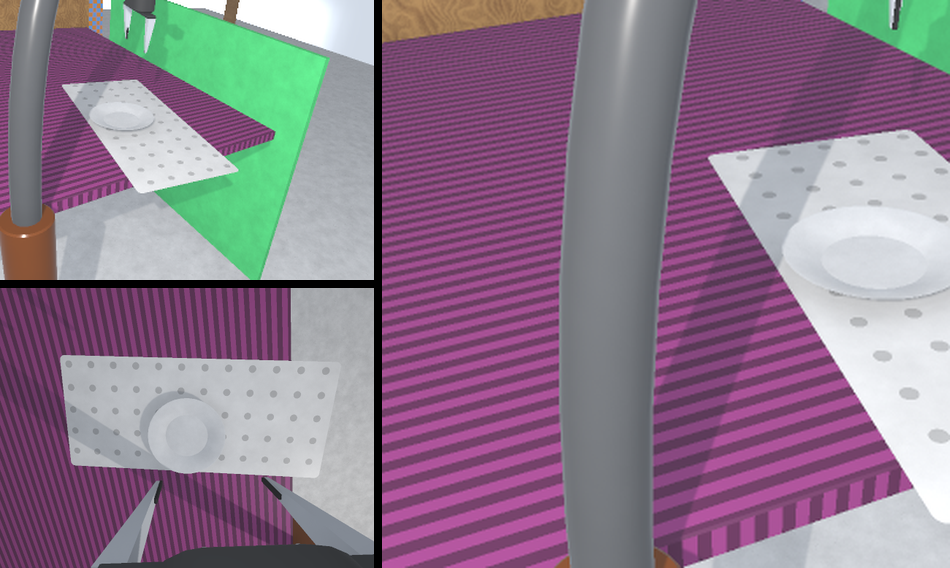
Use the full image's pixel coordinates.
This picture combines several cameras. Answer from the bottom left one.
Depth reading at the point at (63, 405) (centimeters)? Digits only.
36.2
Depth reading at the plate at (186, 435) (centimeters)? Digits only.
35.7
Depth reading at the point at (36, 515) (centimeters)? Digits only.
42.0
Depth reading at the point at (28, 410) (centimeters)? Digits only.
36.8
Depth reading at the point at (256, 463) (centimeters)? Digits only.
36.6
